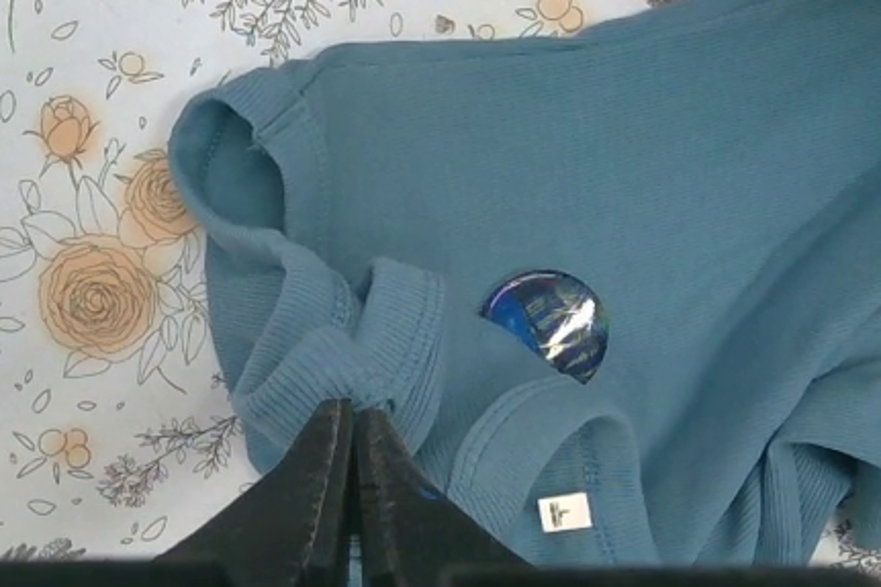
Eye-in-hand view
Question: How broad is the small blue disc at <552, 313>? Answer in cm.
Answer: 2.8 cm

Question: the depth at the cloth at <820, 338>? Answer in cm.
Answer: 24.9 cm

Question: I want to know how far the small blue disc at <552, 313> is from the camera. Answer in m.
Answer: 0.265 m

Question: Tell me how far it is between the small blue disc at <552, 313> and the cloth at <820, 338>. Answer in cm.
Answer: 8.2 cm

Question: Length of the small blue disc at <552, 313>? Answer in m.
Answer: 0.040 m

